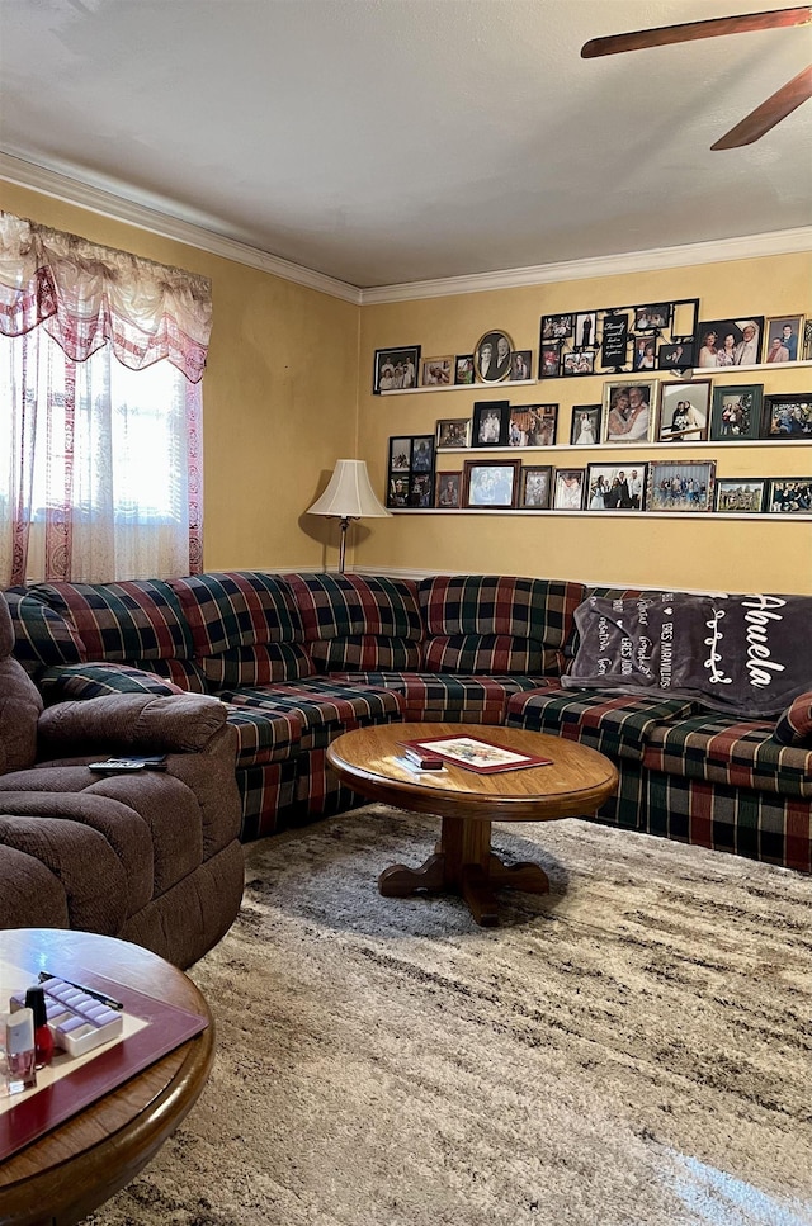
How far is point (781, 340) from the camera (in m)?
3.951
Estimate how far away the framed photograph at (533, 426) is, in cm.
461.3
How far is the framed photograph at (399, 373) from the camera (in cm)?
505.9
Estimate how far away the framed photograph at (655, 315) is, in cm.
425.4
